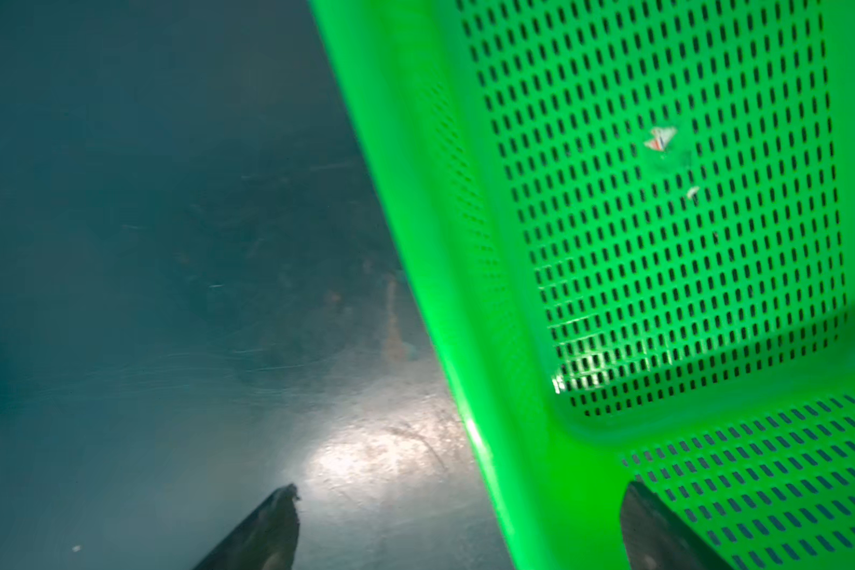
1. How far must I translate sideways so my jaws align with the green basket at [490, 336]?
2 cm right
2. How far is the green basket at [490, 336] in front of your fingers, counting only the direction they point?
about 6 cm
